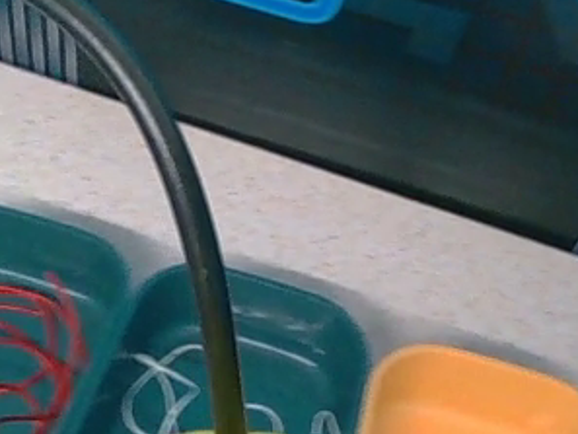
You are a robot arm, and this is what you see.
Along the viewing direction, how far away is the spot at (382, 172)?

69.8 cm

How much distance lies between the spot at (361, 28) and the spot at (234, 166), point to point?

17.3 cm

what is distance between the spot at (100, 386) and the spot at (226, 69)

31.8 cm

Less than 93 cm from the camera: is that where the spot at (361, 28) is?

yes

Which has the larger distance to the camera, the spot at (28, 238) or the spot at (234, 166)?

the spot at (234, 166)

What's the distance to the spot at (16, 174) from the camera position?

65.1 cm

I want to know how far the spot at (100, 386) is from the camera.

46.9 cm

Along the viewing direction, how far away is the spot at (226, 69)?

67.3 cm

